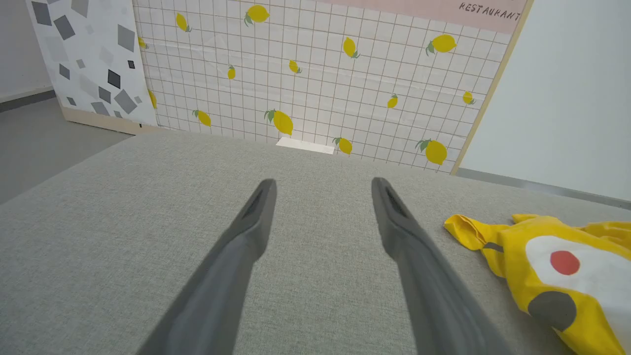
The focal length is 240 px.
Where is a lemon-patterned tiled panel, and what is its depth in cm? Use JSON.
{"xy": [315, 74], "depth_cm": 82.9}
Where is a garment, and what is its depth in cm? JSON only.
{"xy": [551, 261], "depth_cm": 19.2}
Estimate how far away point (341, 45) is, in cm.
77.3
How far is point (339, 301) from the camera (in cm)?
19.2
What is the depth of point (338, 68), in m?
0.809
